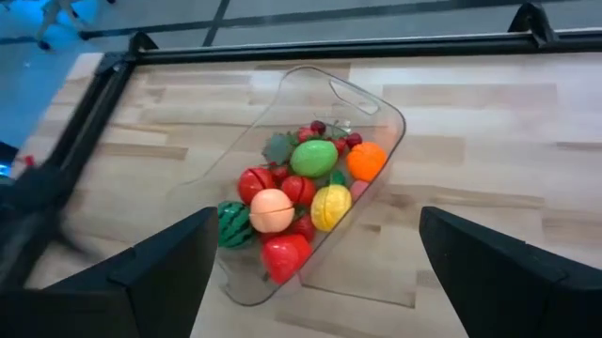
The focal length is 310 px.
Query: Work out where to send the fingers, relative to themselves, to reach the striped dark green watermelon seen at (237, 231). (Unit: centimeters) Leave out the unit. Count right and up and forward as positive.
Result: (-8.7, -14.7, 22.4)
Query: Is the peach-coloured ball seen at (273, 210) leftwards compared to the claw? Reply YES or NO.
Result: YES
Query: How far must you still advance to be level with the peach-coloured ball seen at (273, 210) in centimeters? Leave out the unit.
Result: 21.1
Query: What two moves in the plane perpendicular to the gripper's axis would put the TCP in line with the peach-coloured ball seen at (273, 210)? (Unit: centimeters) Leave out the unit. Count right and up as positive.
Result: (-4.1, -11.1)
